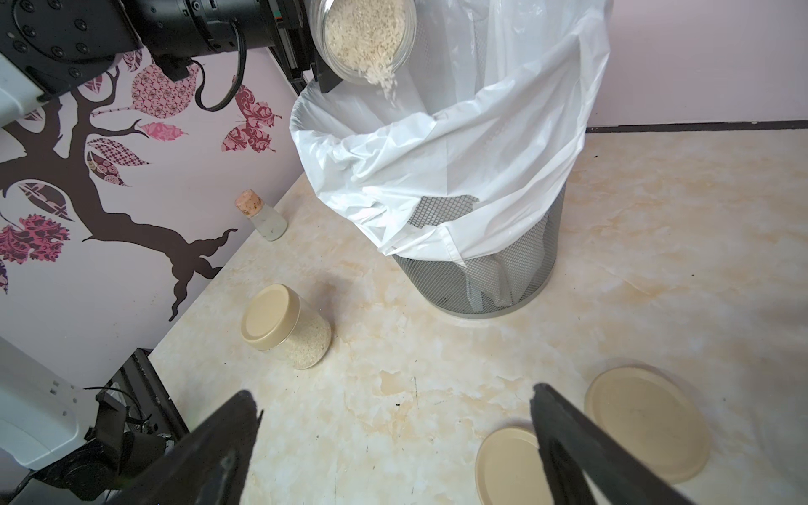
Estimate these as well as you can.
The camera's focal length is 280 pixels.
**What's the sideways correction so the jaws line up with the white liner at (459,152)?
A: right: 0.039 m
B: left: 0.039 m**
A

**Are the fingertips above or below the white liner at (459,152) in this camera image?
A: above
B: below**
B

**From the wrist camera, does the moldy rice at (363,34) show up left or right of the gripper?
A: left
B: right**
A

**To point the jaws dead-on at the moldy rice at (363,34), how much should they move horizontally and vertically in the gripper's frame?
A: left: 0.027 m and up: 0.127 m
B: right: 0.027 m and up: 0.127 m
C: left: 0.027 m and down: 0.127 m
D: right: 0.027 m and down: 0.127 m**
A

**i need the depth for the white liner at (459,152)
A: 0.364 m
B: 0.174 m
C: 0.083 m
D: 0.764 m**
B

